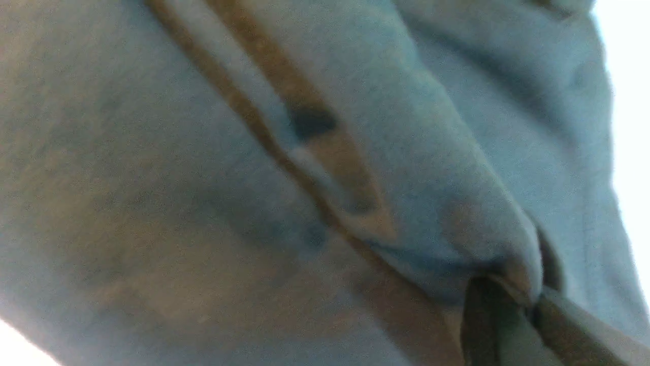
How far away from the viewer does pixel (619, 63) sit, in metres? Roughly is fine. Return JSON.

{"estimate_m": 0.18}

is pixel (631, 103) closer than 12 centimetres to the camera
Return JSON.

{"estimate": false}

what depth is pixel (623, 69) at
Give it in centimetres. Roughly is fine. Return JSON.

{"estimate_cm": 18}

